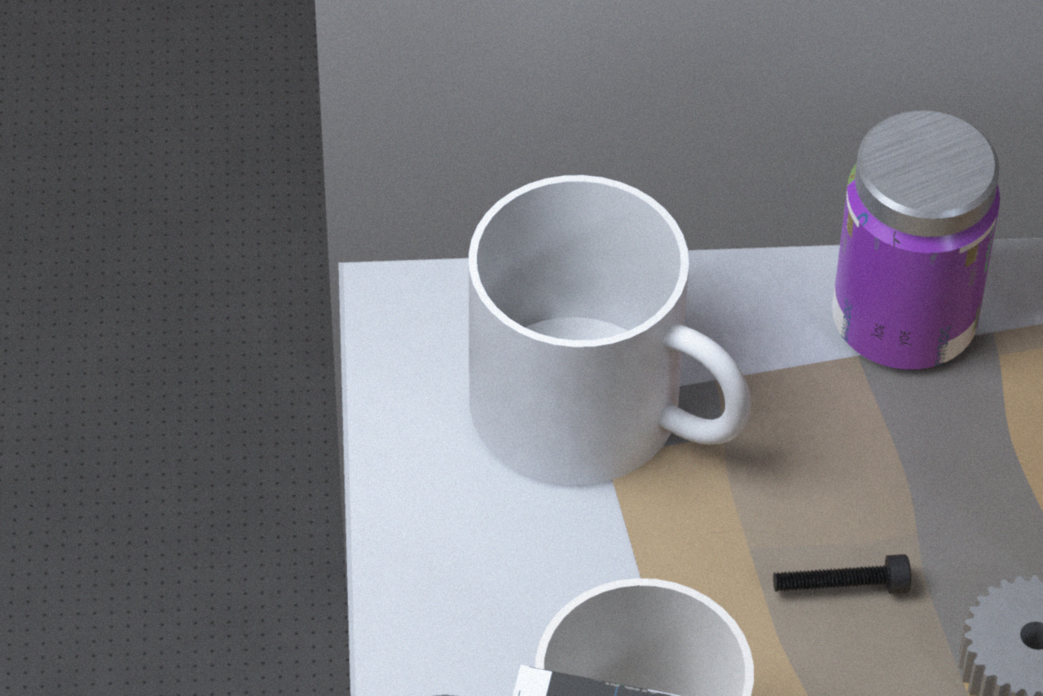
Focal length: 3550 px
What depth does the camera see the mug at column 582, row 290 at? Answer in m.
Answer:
Roughly 1.45 metres from the viewpoint.
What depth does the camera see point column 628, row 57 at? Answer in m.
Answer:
Roughly 1.81 metres from the viewpoint.
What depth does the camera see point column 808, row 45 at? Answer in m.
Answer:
Roughly 1.81 metres from the viewpoint.
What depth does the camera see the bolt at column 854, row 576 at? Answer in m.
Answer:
Roughly 1.38 metres from the viewpoint.
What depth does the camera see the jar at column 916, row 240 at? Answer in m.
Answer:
Roughly 1.38 metres from the viewpoint.
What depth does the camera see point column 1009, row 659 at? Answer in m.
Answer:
Roughly 1.34 metres from the viewpoint.
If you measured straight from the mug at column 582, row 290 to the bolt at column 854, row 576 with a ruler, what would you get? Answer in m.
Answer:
approx 0.17 metres
